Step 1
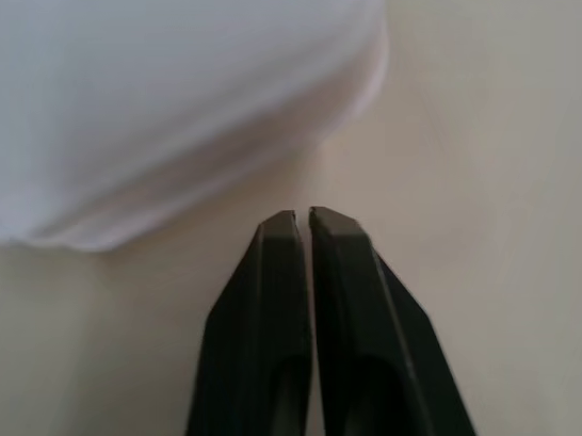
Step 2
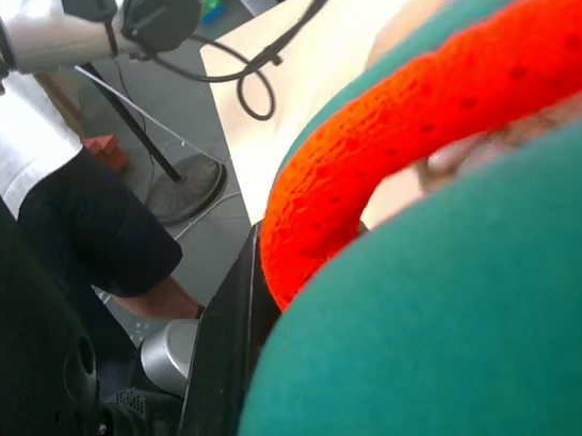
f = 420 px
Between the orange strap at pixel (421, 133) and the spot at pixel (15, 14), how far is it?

About 0.327 m

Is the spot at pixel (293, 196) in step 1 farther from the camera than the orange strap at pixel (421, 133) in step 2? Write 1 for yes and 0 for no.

1

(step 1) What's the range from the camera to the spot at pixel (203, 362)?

About 0.061 m

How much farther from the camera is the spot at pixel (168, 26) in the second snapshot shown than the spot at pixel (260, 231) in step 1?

0.235 m

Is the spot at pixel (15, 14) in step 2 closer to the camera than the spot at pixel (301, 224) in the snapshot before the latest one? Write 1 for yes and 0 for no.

0

